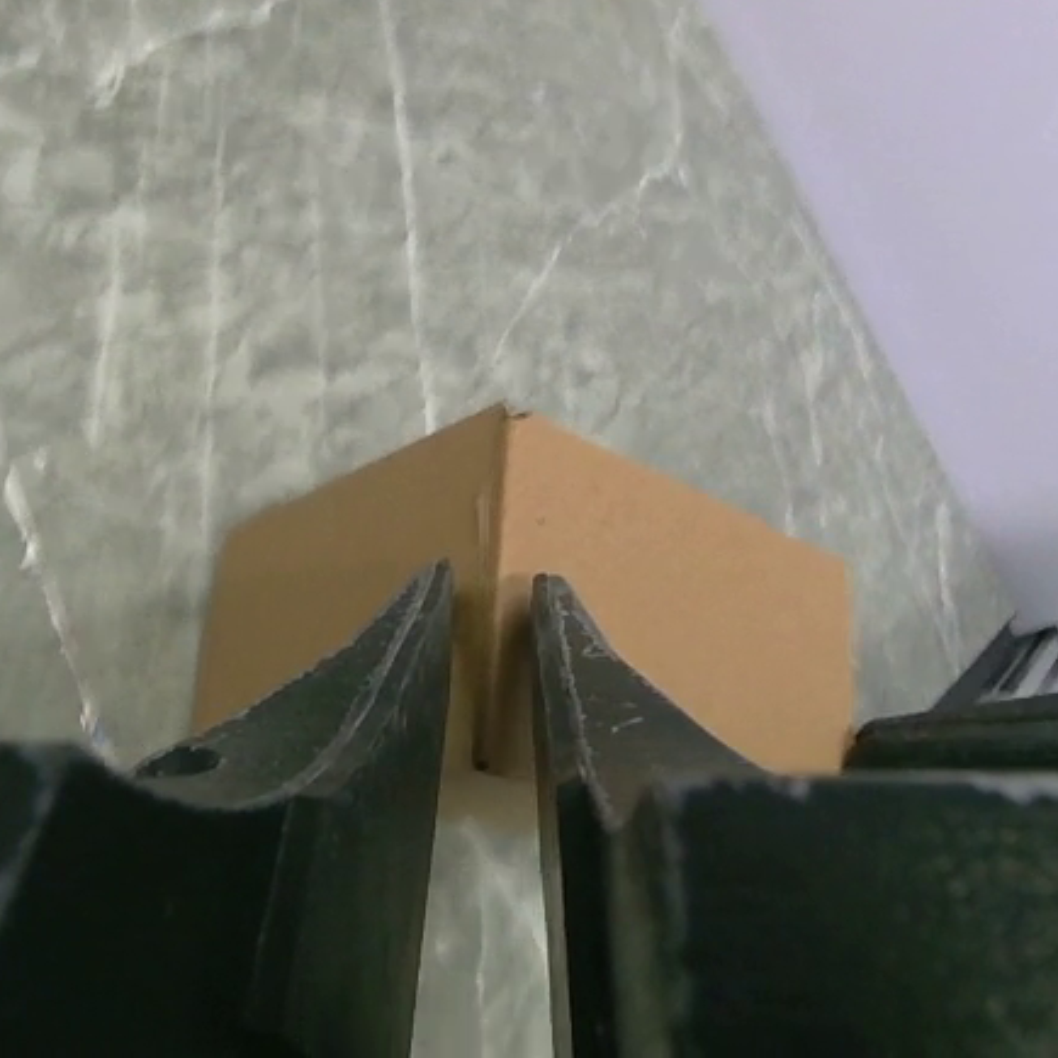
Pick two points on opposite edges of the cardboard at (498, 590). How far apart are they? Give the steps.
Actual span ≈ 14.6 cm
Edge pixels: (221, 548), (849, 644)
Span in pixels = √((849 − 221)² + (644 − 548)²) = 635 px
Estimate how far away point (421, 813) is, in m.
0.12
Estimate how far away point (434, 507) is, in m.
0.16
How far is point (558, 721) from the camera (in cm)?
9.0
